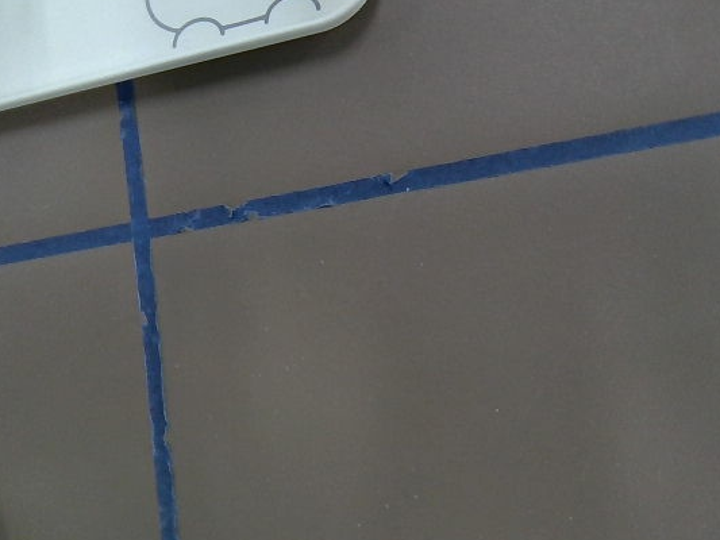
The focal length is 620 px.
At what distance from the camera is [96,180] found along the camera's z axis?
1.079 ft

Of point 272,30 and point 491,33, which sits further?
point 272,30

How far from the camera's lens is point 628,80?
0.26 m

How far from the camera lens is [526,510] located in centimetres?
26.5

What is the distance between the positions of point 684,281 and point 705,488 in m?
0.08

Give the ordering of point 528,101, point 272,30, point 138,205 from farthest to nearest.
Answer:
point 138,205
point 272,30
point 528,101

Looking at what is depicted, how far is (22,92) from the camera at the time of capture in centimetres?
33.6

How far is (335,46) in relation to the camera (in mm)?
297

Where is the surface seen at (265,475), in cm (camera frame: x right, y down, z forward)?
(-4.5, 9.7, 29.7)

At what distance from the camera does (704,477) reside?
0.25 meters

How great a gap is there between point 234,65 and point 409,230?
122 millimetres

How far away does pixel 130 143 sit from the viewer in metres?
0.32

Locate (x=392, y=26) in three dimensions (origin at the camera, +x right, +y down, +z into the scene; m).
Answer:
(0.015, -0.114, 0.290)

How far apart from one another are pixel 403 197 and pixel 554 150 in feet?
0.23

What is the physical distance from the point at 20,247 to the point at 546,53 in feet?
0.93

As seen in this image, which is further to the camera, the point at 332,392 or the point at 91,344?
the point at 91,344

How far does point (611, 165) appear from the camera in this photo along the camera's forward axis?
26.2 cm

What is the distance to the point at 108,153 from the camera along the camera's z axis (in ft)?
1.07

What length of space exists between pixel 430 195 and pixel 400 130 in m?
0.03

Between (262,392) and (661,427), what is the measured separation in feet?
0.58

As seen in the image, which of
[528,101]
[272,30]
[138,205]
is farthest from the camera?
[138,205]

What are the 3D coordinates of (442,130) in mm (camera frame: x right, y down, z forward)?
(37, -63, 282)

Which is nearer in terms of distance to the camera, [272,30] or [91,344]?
[272,30]
